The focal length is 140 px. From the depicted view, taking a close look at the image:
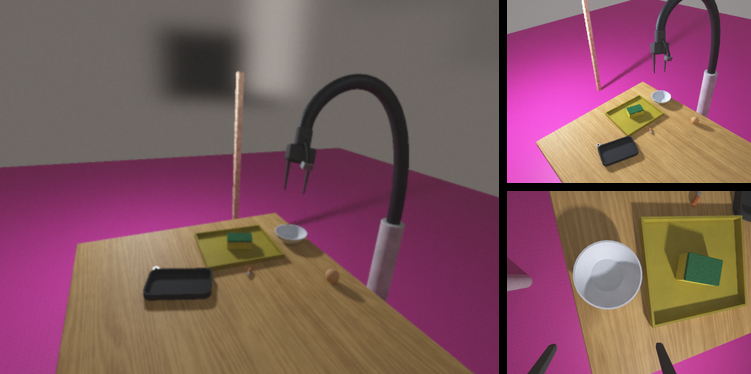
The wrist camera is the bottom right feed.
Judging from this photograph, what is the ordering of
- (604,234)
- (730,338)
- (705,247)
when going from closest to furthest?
(604,234) < (705,247) < (730,338)

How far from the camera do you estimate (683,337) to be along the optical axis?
0.314 meters

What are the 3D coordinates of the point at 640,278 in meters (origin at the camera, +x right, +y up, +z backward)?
(0.021, 0.008, -0.244)

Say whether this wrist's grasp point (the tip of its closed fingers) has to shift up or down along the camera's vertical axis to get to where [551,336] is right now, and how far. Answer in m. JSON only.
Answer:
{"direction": "down", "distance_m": 0.342}

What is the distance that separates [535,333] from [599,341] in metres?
0.949

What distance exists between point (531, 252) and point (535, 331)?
545mm

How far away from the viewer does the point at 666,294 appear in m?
0.294

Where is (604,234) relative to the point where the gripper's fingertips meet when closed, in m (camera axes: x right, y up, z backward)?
(-0.030, 0.136, -0.158)

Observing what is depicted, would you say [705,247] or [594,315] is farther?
[705,247]

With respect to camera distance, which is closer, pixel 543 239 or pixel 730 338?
pixel 730 338

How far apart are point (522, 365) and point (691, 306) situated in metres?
1.201

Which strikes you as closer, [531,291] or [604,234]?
[604,234]

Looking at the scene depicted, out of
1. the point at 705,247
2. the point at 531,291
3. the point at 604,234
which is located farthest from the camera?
the point at 531,291

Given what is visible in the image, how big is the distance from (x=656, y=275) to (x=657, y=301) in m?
0.055

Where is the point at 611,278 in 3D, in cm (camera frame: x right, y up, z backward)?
(-3.3, 0.8, -26.0)

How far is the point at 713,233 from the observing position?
1.046 feet

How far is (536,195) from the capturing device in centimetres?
92.3

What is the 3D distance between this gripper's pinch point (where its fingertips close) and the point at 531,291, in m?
1.066

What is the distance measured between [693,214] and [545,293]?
1.009 m

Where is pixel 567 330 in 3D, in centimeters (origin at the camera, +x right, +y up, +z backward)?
(-45.7, -35.3, -101.3)

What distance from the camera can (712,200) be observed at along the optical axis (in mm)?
318

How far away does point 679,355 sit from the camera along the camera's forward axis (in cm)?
31.3

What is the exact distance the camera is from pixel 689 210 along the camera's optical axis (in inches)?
11.92

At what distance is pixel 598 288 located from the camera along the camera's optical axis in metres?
0.255

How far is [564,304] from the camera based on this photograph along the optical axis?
99.9 cm

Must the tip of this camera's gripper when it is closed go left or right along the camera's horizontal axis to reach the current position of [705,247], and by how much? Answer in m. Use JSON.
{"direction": "right", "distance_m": 0.192}

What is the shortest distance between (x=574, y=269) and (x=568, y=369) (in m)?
1.116
